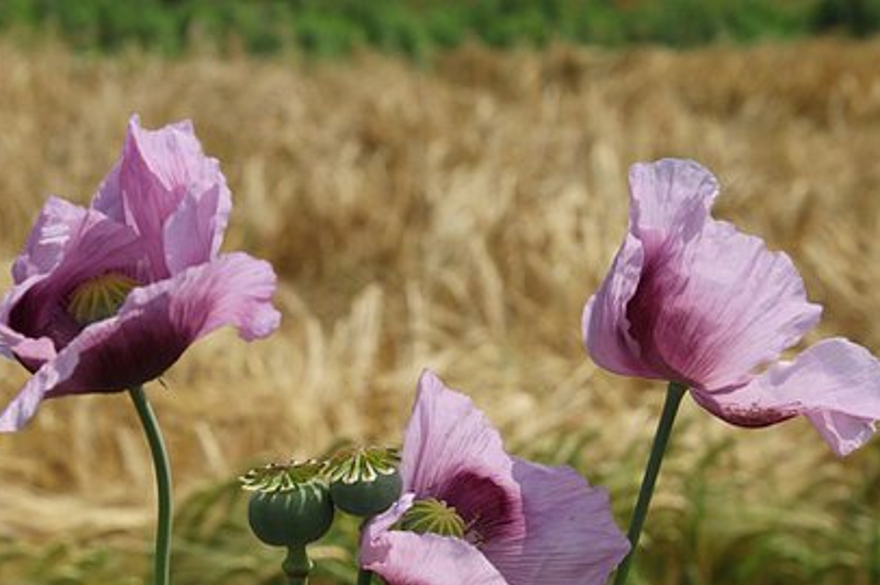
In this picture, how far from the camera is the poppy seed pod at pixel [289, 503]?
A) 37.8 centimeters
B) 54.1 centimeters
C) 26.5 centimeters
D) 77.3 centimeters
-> D
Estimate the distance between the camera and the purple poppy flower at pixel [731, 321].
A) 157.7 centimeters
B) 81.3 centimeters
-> B
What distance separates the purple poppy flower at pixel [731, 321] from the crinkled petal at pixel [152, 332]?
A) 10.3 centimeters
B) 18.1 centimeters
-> B
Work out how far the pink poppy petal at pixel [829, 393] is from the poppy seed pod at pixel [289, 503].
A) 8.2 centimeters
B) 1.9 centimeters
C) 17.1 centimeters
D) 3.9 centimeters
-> C
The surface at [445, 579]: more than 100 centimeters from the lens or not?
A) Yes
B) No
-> B
